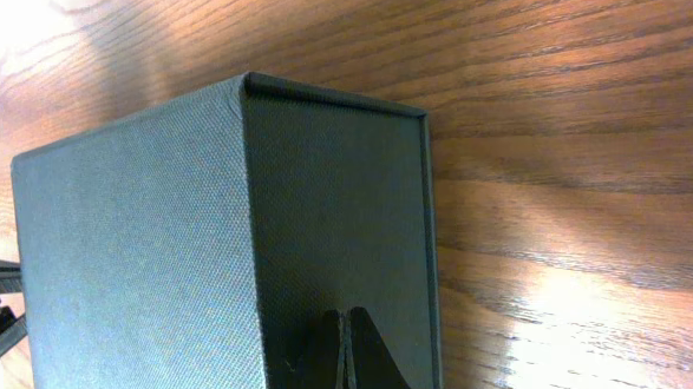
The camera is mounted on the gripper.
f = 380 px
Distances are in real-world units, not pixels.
* **point (12, 61) distance from point (570, 183):** 63.7 centimeters
* **point (12, 61) distance from lens:** 48.0 centimeters
* **nearest to cam (point (557, 189)|point (32, 151)):** point (557, 189)
* **depth reading for point (579, 216):** 11.3 centimeters
* **point (640, 204) z-depth:** 10.4 centimeters
* **point (508, 11) depth estimate:** 12.0 centimeters
